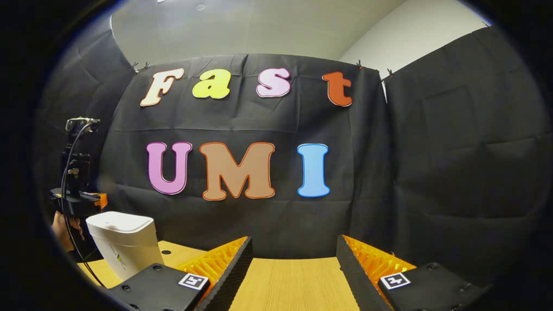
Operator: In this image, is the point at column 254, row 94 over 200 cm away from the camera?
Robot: No.
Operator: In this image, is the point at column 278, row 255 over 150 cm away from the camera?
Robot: No.
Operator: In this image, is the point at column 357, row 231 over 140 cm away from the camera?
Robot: No.
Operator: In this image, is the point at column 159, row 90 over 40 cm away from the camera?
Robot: Yes.
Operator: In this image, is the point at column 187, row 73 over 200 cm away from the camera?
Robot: No.
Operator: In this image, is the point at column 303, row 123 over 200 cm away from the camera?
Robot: No.
